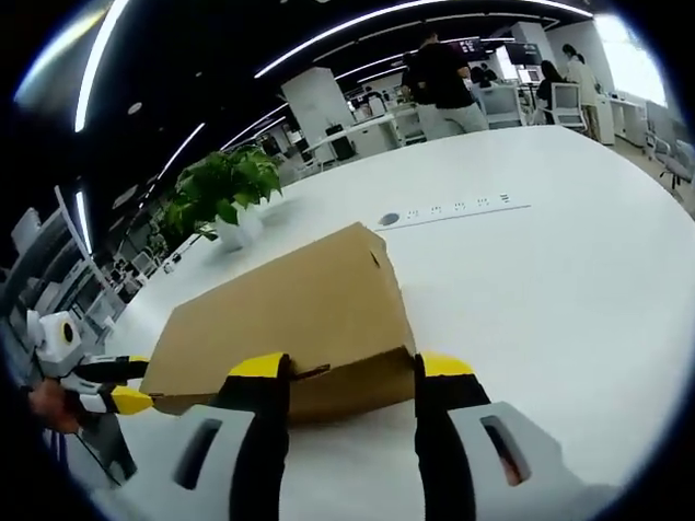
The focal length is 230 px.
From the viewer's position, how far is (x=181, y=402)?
0.428ft

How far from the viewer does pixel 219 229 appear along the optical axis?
0.58 metres

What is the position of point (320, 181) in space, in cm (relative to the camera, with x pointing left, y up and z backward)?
(10.8, 31.1, -86.2)

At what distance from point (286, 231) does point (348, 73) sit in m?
6.08

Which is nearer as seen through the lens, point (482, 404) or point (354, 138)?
point (482, 404)

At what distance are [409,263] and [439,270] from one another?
44 millimetres

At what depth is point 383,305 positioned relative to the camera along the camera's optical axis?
12.7 cm

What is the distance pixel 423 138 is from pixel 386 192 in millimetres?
2473

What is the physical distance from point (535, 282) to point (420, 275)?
0.457 ft

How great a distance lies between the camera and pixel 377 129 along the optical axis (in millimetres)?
2580

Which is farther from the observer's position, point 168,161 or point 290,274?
point 168,161

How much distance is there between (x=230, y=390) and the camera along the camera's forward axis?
74mm

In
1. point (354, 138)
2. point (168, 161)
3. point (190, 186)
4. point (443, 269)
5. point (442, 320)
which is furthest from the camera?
point (168, 161)

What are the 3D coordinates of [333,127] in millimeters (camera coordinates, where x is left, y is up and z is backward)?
(324, 2977, -4550)

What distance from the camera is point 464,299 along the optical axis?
214 millimetres

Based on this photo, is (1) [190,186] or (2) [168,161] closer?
(1) [190,186]

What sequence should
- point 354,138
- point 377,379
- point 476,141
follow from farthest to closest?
point 354,138 → point 476,141 → point 377,379

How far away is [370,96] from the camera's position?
13.829 feet

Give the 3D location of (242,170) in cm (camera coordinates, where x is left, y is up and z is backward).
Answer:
(26.6, 22.6, -50.7)

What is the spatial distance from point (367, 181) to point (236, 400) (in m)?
0.64

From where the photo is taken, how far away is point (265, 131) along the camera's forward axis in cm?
508.0

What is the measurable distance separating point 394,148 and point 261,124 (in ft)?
13.41

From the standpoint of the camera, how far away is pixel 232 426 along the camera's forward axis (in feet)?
0.17
